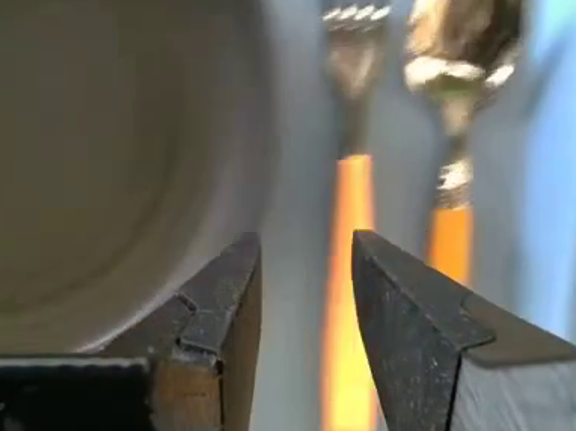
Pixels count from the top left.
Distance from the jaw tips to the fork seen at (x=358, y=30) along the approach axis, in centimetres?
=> 10.0
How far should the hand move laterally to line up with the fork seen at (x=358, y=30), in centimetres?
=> right: 2.5
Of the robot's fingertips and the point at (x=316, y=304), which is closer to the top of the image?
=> the robot's fingertips
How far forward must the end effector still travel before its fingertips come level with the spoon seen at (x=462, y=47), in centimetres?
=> 8.4
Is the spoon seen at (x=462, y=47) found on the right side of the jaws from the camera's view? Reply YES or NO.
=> YES
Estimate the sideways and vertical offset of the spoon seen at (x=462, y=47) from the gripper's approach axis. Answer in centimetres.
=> right: 6.1, then up: 3.4
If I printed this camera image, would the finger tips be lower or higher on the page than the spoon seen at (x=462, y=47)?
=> lower
